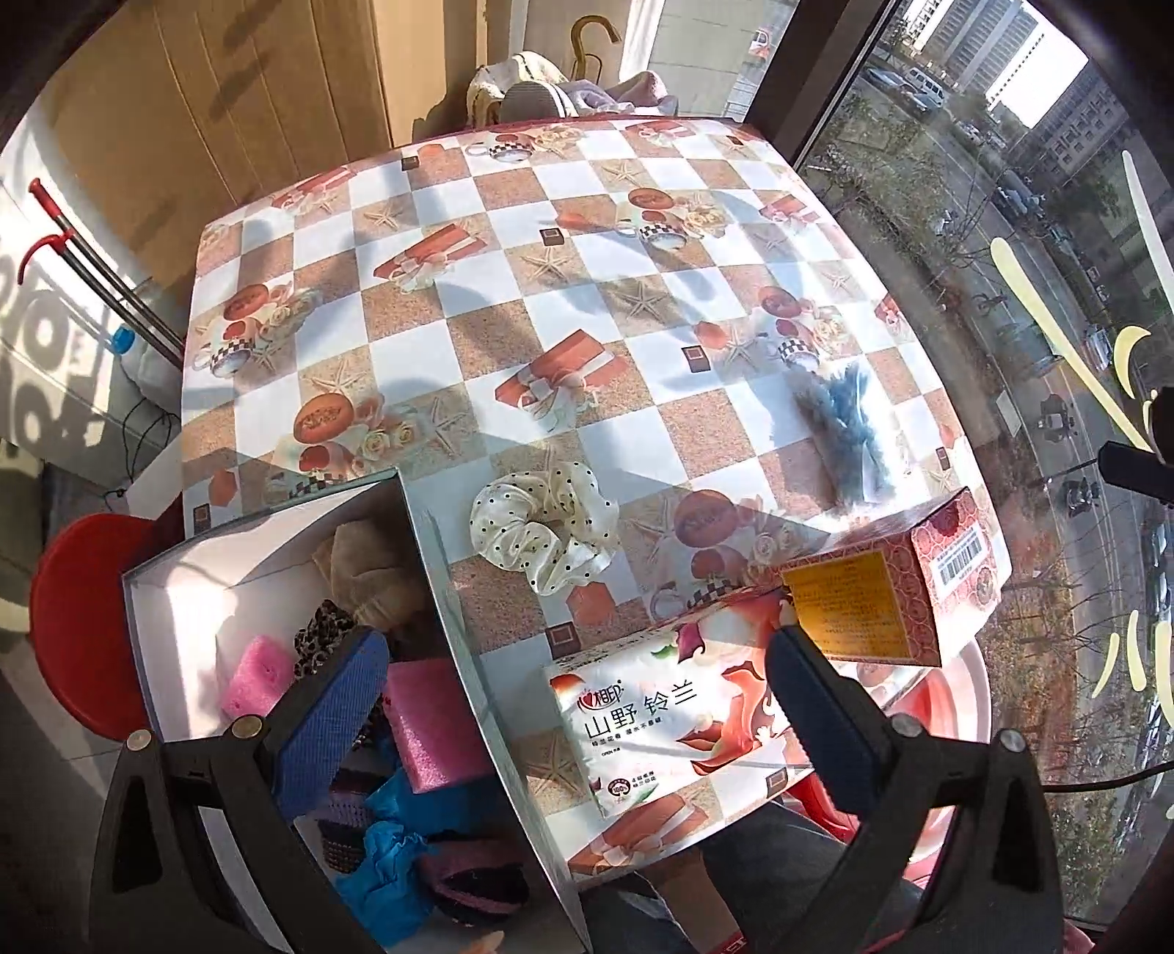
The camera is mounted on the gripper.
How much is the width of the cream polka-dot scrunchie at <544, 525>? Report lengths in centimeters. -> roughly 9.5 cm
